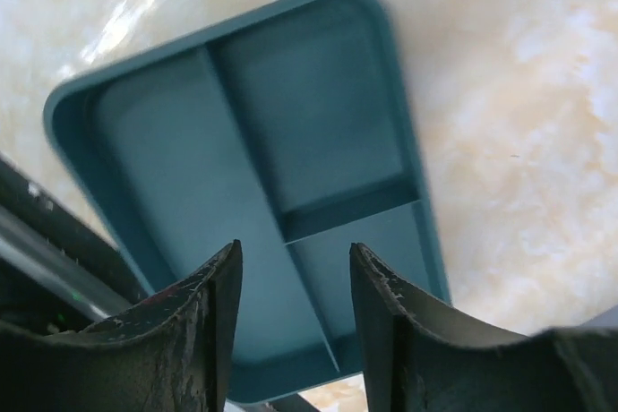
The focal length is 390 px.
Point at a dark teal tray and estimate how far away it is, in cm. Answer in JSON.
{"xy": [230, 138], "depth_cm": 20.0}
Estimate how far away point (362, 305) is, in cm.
11.8
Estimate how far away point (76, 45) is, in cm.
17.8
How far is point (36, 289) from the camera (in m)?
0.227
